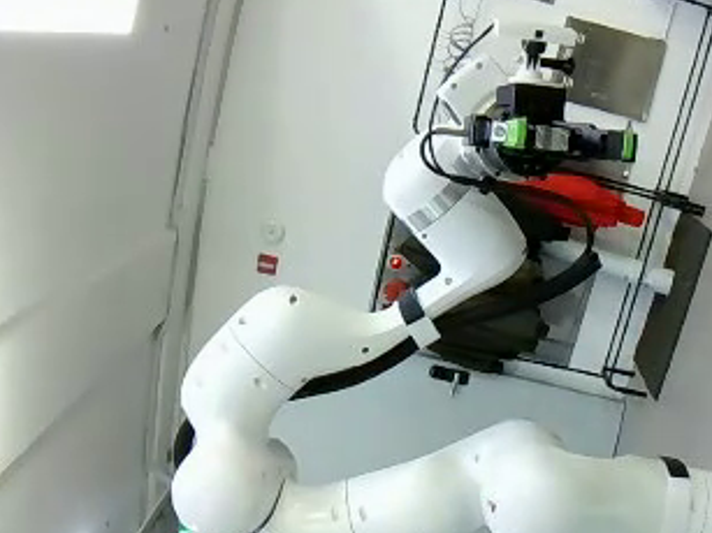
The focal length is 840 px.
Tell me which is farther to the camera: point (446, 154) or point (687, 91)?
point (687, 91)

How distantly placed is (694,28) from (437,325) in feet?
11.657

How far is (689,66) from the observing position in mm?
3918

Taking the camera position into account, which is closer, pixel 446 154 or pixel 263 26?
pixel 446 154

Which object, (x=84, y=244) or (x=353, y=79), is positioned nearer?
(x=84, y=244)

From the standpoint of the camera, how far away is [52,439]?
9.835 ft

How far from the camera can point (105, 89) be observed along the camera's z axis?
2961 mm

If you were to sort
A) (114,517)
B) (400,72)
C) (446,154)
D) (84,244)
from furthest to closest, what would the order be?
(400,72) → (114,517) → (84,244) → (446,154)

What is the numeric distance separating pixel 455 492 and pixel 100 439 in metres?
2.899

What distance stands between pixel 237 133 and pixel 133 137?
1.015 meters

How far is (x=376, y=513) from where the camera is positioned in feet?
2.798

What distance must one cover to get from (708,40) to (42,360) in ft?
11.044

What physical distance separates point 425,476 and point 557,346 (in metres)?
3.586

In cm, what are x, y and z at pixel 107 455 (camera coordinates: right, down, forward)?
(-111.6, 79.2, 355.9)

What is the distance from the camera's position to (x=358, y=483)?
88.4 centimetres

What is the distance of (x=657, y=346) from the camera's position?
159.64 inches

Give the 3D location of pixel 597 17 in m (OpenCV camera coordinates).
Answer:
(1.136, -1.259, 3.925)

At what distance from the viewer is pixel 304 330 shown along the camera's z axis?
0.905m

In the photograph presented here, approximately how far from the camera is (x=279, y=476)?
2.944ft

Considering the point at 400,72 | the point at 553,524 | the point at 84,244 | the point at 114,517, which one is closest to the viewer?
the point at 553,524

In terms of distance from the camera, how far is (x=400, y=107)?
13.505 feet

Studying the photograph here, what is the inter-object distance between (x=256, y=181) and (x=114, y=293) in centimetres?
112.7

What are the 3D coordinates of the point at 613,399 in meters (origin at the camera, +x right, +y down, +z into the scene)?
(1.361, 0.697, 4.276)
